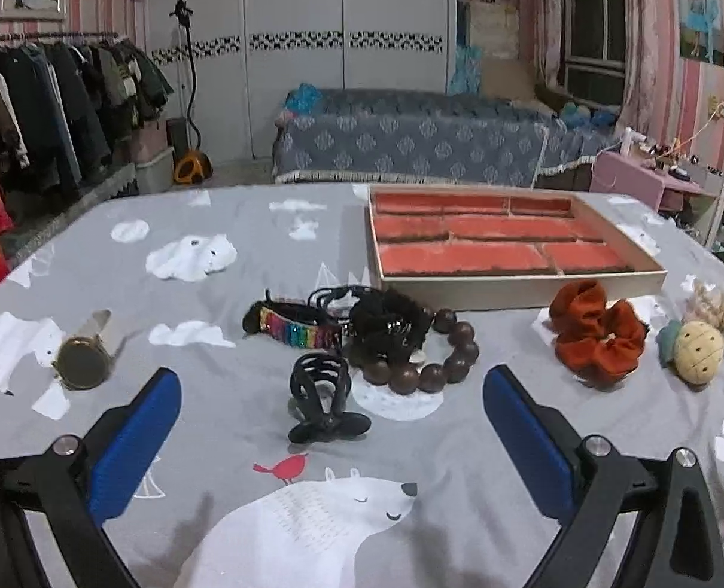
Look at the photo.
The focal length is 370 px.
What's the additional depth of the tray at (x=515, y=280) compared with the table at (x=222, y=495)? 12.9 cm
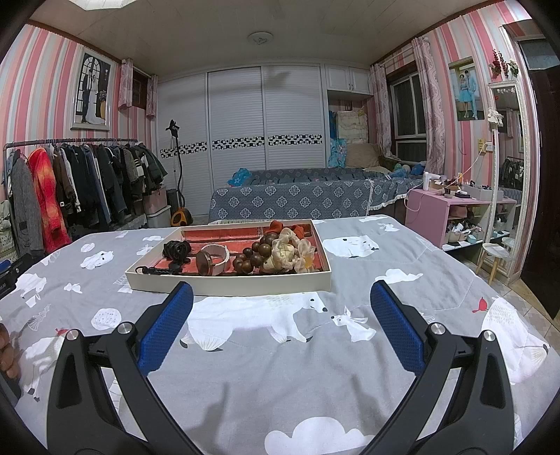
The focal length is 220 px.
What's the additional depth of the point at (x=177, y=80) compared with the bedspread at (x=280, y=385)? 276.1 cm
